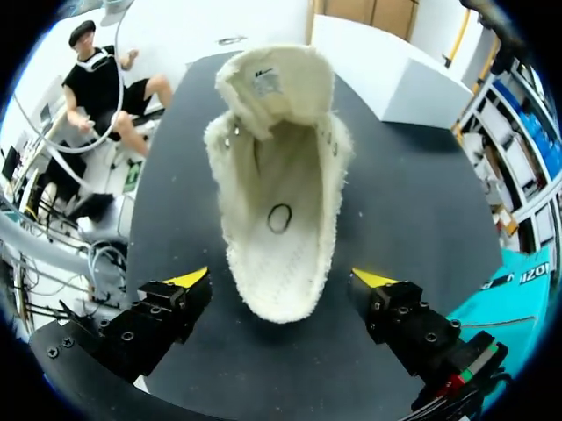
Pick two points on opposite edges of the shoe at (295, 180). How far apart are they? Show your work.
Real size ≈ 8.7 cm
Endpoints: (218, 196), (347, 171)
Size in the image = √((347 - 218)² + (196 - 171)²) = 131 px
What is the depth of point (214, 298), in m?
0.153
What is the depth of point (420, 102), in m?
0.229
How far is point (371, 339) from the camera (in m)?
0.137
